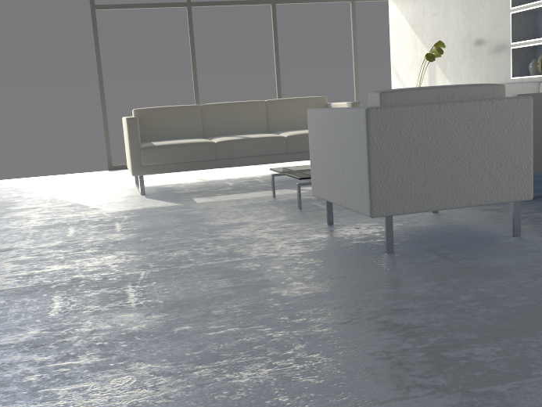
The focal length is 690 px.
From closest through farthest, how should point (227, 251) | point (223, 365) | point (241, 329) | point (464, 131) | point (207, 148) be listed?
point (223, 365), point (241, 329), point (464, 131), point (227, 251), point (207, 148)

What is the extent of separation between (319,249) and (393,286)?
27.3 inches

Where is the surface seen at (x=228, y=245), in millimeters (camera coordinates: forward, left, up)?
(3217, 196, -195)

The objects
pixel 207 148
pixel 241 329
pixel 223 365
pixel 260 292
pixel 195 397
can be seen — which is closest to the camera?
pixel 195 397

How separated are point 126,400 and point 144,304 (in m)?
0.78

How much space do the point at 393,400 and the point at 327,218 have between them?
2117 millimetres

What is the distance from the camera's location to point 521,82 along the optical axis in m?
4.71

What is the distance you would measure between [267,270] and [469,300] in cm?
84

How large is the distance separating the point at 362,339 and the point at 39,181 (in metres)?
5.77

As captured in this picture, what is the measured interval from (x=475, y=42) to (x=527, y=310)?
4.10m

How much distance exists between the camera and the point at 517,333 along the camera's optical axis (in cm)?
181

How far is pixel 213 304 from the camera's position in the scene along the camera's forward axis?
89.8 inches

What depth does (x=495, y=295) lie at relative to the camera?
2.15m

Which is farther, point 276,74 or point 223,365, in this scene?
point 276,74

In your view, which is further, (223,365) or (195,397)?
(223,365)

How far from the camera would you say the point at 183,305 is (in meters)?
2.29

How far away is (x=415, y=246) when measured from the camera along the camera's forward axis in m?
2.93

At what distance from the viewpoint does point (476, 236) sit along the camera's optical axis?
3.03 metres

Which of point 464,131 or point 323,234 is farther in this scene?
point 323,234

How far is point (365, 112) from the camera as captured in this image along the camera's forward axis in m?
2.72

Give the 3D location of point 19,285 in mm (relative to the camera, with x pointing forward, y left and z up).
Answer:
(2730, 984, -321)

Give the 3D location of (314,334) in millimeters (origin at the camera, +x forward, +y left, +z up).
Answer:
(1916, -120, -364)

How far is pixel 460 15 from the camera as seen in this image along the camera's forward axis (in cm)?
584
